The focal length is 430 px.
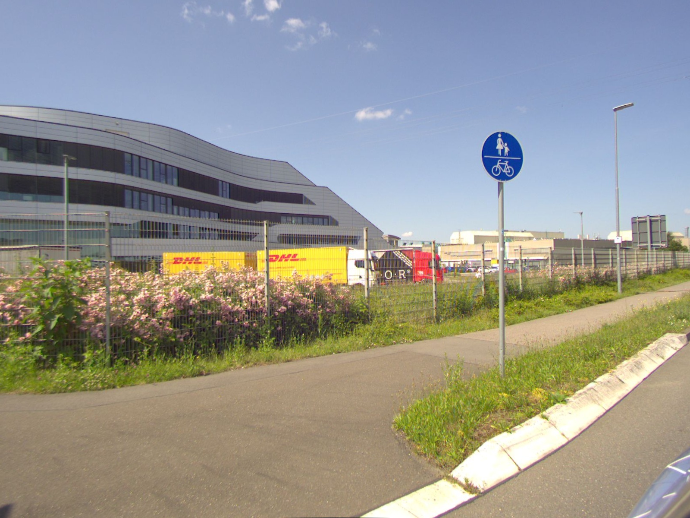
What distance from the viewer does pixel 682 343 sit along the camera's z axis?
727 cm

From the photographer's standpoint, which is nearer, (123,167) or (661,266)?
(661,266)

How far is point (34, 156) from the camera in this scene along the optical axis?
46.2 meters

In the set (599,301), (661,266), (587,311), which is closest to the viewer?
(587,311)

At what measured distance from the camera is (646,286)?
68.1 ft

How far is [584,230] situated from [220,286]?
102 feet

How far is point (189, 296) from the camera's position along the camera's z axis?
6.45 meters

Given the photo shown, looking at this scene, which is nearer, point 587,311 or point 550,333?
point 550,333

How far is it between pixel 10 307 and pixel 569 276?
58.7 feet

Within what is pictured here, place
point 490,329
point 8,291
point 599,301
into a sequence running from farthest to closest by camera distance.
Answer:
point 599,301 > point 490,329 > point 8,291

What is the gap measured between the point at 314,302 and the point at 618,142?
1750cm

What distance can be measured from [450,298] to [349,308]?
4.27 metres

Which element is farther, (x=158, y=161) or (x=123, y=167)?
(x=158, y=161)

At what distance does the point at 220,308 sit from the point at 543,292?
12.4 meters

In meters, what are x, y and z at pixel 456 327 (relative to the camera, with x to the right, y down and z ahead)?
(2.47, 1.46, 9.62)

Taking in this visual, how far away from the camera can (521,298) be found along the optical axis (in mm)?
14101

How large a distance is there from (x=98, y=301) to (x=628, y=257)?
25284mm

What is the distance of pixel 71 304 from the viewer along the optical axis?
557cm

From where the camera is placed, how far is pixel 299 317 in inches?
303

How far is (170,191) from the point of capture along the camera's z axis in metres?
59.9

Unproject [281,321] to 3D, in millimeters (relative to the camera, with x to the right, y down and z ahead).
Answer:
(-1131, 1067, 7629)

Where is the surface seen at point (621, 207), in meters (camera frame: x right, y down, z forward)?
(12.02, -2.16, 18.87)

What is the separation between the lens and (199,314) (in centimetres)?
656
